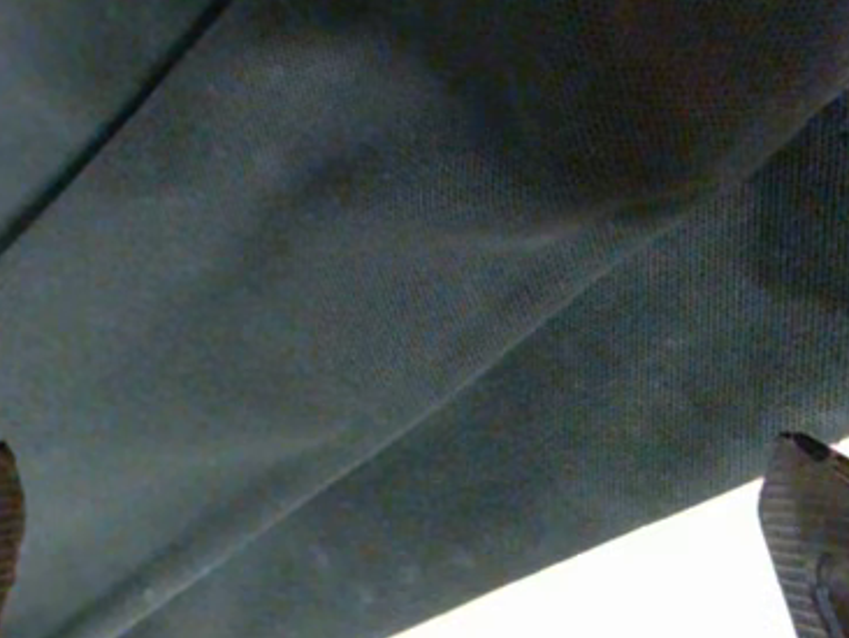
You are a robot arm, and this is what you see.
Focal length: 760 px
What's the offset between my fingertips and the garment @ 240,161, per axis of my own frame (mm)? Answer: left by 28 mm, up by 22 mm and forward by 66 mm
